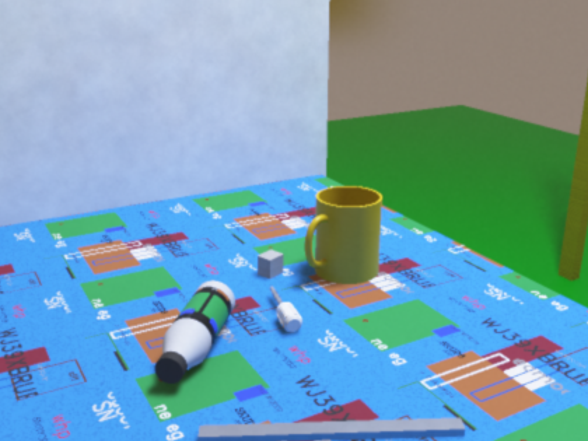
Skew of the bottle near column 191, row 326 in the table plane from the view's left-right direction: 79°
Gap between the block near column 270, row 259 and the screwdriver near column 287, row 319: 0.052 m
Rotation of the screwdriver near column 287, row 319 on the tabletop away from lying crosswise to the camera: 73°
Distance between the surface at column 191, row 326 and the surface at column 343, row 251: 0.266 m
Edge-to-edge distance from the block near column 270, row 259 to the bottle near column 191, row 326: 0.119 m
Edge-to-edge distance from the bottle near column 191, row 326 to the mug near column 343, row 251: 0.124 m
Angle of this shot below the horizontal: 21°
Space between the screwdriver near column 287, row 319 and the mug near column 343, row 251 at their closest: 0.058 m
